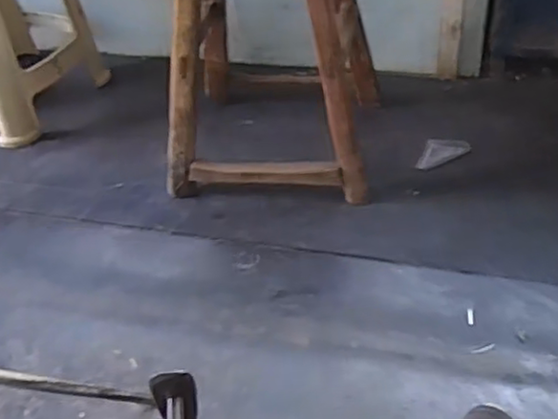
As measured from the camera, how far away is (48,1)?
141.9 cm

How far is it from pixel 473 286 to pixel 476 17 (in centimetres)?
59.4

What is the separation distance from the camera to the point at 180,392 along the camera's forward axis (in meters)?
0.786

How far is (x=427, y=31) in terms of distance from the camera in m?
1.353

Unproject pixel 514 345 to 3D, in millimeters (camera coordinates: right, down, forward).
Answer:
(335, 193, 955)

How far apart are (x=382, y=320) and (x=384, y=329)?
0.014m

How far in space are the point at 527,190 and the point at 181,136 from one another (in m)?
0.631

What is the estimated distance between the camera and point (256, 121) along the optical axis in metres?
1.384

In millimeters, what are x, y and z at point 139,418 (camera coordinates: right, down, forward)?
(-181, 269, 889)

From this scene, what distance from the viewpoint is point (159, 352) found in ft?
3.150

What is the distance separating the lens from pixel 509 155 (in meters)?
1.274

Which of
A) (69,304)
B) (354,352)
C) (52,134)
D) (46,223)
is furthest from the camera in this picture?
(52,134)

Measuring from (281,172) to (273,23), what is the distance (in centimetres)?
47.8

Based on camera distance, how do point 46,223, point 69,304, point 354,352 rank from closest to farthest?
point 354,352 → point 69,304 → point 46,223

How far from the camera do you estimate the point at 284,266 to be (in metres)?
1.071

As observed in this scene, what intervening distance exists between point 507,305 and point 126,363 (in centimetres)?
55.8

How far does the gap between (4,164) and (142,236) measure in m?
0.340

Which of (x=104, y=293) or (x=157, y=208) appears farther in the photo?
(x=157, y=208)

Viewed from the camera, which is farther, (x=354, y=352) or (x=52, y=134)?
(x=52, y=134)

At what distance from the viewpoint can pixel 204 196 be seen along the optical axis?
3.875ft

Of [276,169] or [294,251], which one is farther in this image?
[276,169]

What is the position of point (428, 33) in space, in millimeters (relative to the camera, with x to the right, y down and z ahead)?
(309, -364, 1354)

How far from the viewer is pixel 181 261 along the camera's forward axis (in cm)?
110.0
